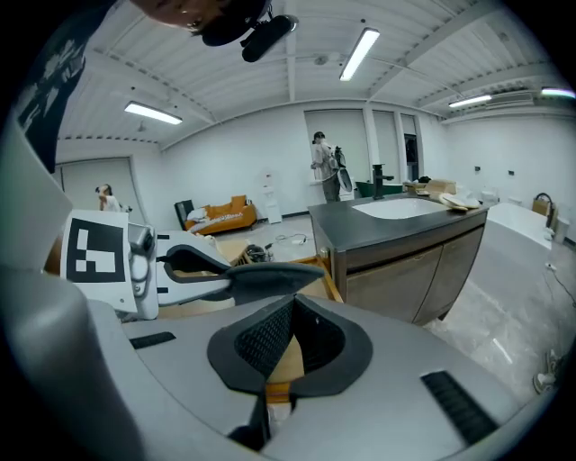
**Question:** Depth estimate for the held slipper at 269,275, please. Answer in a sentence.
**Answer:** The distance from the camera to the held slipper at 269,275 is 0.5 ft.

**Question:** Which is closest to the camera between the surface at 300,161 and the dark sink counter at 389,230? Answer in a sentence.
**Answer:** Of the surface at 300,161 and the dark sink counter at 389,230, nearest the camera position is the dark sink counter at 389,230.

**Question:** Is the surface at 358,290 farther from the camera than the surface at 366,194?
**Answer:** no

